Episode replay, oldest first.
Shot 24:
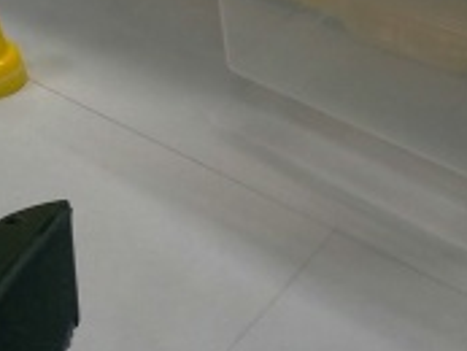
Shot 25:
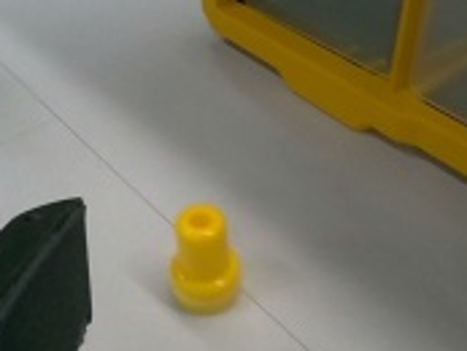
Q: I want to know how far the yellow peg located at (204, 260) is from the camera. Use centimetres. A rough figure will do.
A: The camera is 20 cm from the yellow peg located at (204, 260).
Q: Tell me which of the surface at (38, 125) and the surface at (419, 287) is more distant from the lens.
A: The surface at (38, 125) is further away.
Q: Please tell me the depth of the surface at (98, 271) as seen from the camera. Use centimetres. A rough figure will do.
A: Roughly 23 cm.
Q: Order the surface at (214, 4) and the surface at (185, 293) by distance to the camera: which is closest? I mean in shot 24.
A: The surface at (185, 293) is in front.
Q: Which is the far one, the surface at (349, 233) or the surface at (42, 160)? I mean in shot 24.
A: The surface at (42, 160) sits farther back.
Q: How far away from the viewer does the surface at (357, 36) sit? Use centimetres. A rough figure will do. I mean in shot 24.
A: Close to 17 cm.
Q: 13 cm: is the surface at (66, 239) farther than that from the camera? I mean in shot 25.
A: nope
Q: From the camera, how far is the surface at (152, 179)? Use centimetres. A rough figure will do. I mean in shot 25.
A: Maybe 27 cm.
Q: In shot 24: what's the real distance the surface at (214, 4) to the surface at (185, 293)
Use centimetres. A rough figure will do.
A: That's roughly 18 cm.
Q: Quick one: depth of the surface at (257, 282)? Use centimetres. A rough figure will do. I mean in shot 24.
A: About 17 cm.
